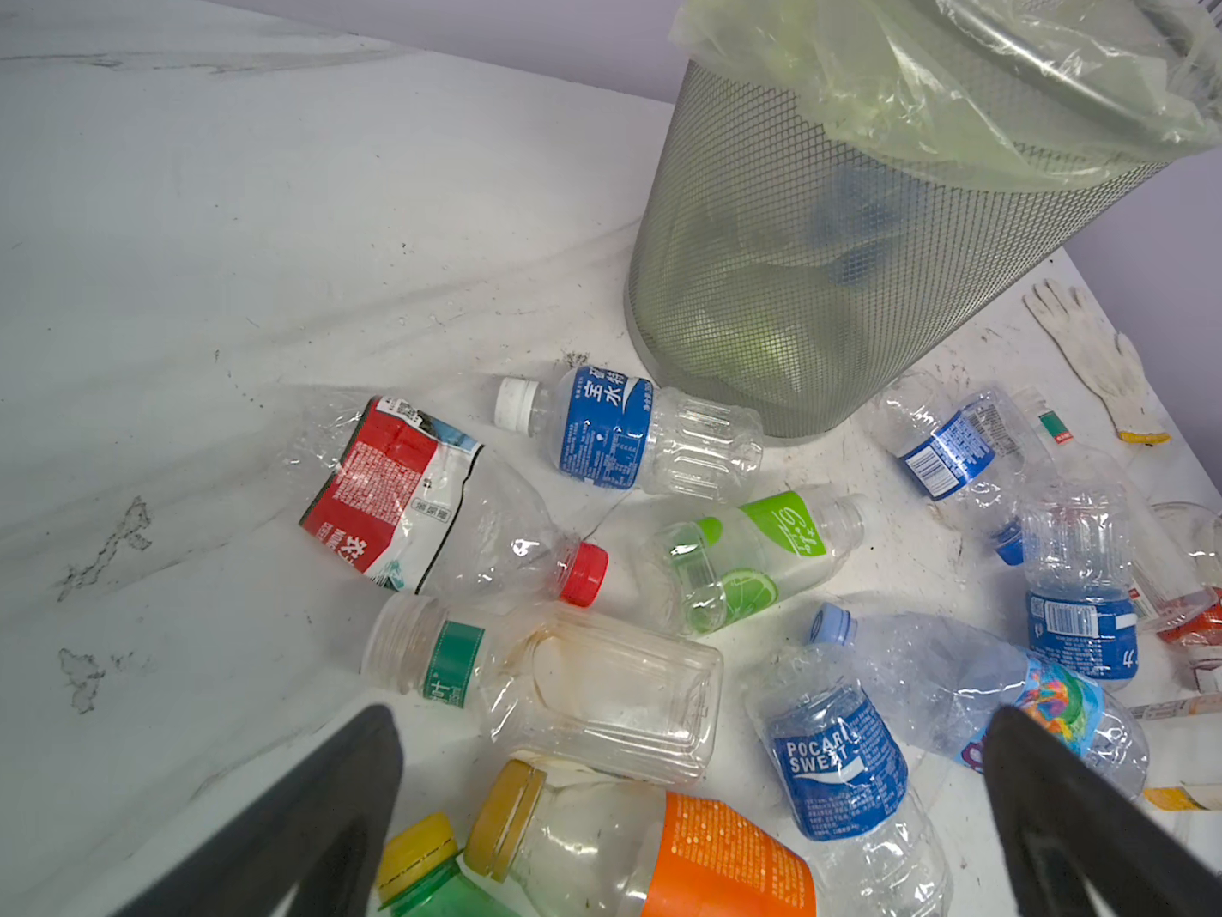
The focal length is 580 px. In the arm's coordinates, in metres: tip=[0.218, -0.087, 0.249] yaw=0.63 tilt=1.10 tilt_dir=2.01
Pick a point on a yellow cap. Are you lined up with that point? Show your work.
Yellow cap: pixel (509, 807)
Going straight down, the gripper lands at: (524, 804)
Gap right in the image ≈ -0.006 m
Gap up in the image ≈ -0.001 m
Image right, in the arm's axes = (cos(yaw), sin(yaw)) = (cos(0.63), sin(0.63)) = (0.808, 0.589)
Image up, in the arm's axes = (-sin(yaw), cos(yaw)) = (-0.589, 0.808)
Move = gap right × image right + gap up × image up = -0.006 × (0.808, 0.589) + (-0.001) × (-0.589, 0.808) = (-0.004, -0.004) m
New position = tip + move = (0.218, -0.087) + (-0.004, -0.004) = (0.214, -0.091) m
Distance to move = √((-0.004)² + (-0.004)²) = 0.006 m
Lined up (within 0.02 m)? 0.006 < 0.02, so yes
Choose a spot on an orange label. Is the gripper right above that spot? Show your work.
Orange label: pixel (726, 885)
Going straight down, the gripper lands at: (524, 804)
Gap right in the image ≈ 0.087 m
Gap up in the image ≈ -0.028 m
Image right, in the arm's axes = (cos(yaw), sin(yaw)) = (cos(0.63), sin(0.63)) = (0.808, 0.589)
Image up, in the arm's axes = (-sin(yaw), cos(yaw)) = (-0.589, 0.808)
Move = gap right × image right + gap up × image up = 0.087 × (0.808, 0.589) + (-0.028) × (-0.589, 0.808) = (0.087, 0.029) m
New position = tip + move = (0.218, -0.087) + (0.087, 0.029) = (0.305, -0.058) m
Distance to move = √(0.087² + 0.029²) = 0.092 m
Lined up (within 0.02 m)? 0.092 ≥ 0.02, so no
